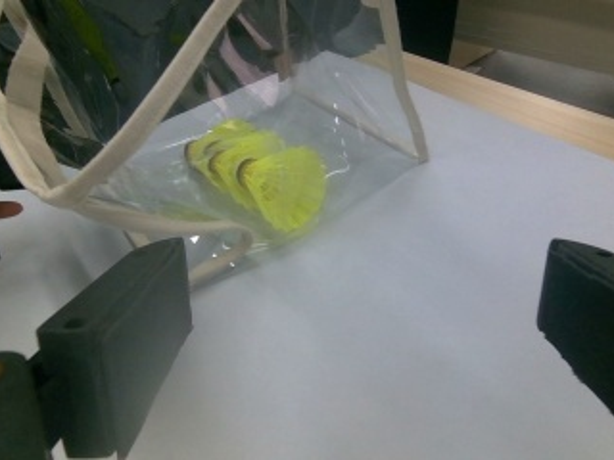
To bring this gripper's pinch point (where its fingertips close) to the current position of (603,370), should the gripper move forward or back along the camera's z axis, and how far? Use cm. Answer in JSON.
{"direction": "back", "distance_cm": 3.7}

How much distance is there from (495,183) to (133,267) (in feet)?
1.044

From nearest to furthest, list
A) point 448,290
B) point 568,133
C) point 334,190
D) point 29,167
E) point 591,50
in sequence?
point 29,167 → point 448,290 → point 334,190 → point 568,133 → point 591,50

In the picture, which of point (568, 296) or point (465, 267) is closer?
point (568, 296)

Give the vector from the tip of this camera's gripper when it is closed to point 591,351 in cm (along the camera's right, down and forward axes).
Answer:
(4.1, 1.5, -3.4)

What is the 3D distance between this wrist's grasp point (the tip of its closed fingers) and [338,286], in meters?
0.173

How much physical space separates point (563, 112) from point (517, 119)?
51 millimetres

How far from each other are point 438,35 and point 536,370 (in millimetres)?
1282

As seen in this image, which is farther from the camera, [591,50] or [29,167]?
[591,50]

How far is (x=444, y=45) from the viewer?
4.267 ft

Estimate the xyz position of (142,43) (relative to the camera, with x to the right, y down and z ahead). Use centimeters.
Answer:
(-14.7, -16.8, 37.8)

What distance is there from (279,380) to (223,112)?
349 mm

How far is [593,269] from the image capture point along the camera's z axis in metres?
0.077

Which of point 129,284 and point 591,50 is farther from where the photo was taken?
point 591,50

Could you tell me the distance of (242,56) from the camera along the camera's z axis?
0.467 m

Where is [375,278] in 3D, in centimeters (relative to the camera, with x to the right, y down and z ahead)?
(4.7, 3.3, 28.3)

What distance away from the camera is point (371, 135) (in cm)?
40.8

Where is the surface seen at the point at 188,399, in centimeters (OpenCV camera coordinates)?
(-6.7, 9.7, 23.9)

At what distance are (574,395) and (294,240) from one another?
0.202 meters

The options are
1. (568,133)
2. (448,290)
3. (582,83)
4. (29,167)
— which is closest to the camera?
(29,167)

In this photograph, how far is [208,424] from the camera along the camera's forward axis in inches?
8.94

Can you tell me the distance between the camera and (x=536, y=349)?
0.749 ft

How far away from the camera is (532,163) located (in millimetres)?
345

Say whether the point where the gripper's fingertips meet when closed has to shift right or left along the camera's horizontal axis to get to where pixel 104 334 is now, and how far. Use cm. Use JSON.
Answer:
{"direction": "left", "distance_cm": 4.4}

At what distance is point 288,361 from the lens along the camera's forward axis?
9.74 inches

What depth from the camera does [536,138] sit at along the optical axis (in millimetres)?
370

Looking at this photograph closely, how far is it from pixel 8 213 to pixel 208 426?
236 mm
